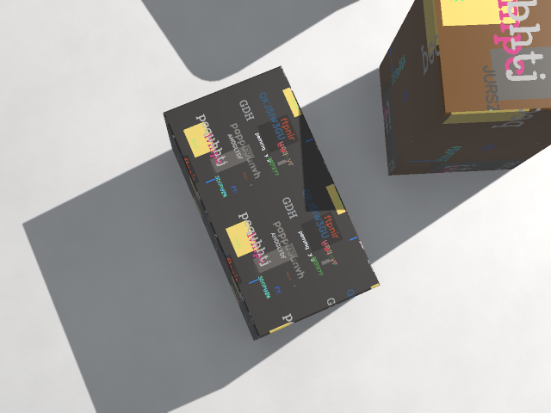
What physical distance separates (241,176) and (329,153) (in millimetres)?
99

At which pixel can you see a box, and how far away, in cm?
(269, 202), 42.7 cm

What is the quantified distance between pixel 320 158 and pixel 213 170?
54 millimetres

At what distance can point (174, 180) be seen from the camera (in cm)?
50.5

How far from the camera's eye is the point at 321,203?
429 mm

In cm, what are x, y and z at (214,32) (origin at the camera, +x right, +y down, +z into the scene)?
(-3.7, -10.6, 52.2)

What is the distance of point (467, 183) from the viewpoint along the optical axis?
1.690ft

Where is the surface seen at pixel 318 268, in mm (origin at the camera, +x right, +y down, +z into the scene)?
(21, 31, 423)

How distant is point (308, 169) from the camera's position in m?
0.431

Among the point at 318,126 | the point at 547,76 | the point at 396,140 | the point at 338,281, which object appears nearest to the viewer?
the point at 547,76

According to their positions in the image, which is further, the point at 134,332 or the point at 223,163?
the point at 134,332

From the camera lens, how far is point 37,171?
0.501 metres

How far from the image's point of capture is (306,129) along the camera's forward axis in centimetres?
43.5

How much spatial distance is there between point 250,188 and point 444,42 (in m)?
0.117

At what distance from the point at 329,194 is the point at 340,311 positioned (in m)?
0.096

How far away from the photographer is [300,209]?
42.8cm

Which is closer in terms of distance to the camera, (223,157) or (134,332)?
(223,157)

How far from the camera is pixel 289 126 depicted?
0.435 metres
